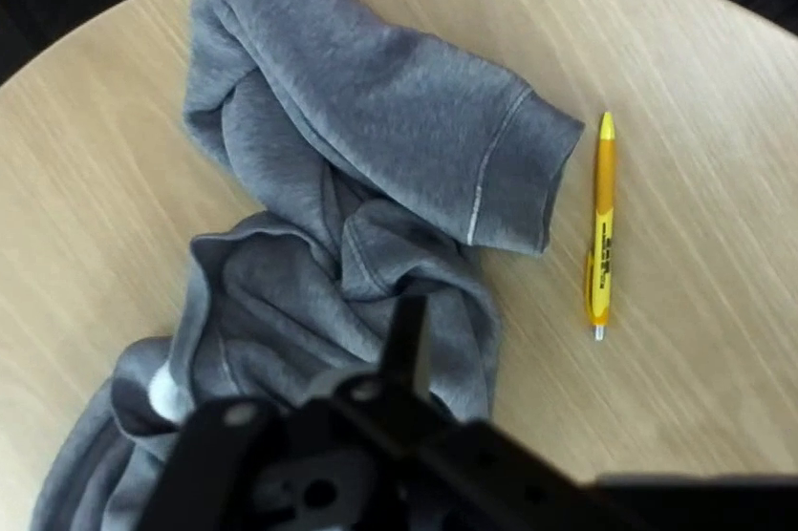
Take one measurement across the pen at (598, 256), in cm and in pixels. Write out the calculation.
Actual size ≈ 13.8 cm
Edges: (595, 339), (605, 113)
Size in pixels = √((605 − 595)² + (339 − 113)²) = 226 px
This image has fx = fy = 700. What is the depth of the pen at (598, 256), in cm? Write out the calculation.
Depth = focal length × actual size ÷ size in pixels = 700 × 13.8 ÷ 226 = 42.7 cm
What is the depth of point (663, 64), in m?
0.411
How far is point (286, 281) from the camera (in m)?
0.400
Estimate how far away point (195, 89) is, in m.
0.419
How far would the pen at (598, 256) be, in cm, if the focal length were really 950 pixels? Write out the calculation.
Depth = focal length × actual size ÷ size in pixels = 950 × 13.8 ÷ 226 = 58.0 cm
